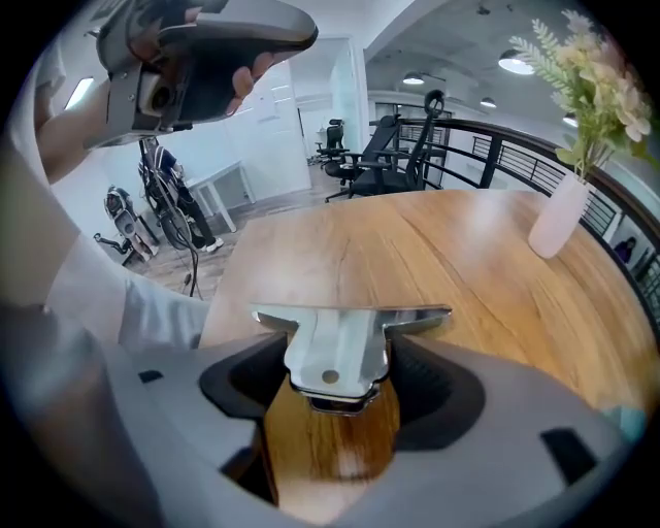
The vector from the table near x=444, y=259 to the spot at pixel x=324, y=118 has a length of 421.4 cm.
The distance between the lens and the spot at pixel x=353, y=157 is 134.1 cm.
Comparing how far the table near x=444, y=259 and the spot at pixel x=371, y=206 are from the camera, the farther is the spot at pixel x=371, y=206.
The spot at pixel x=324, y=118 is farther from the camera than the spot at pixel x=283, y=262 by 264.1 cm.
Comparing the spot at pixel x=223, y=297 with the spot at pixel x=439, y=314, the nearer to the camera is the spot at pixel x=439, y=314.
Along the camera's viewing axis, the spot at pixel x=367, y=137 is 201.1 cm out.
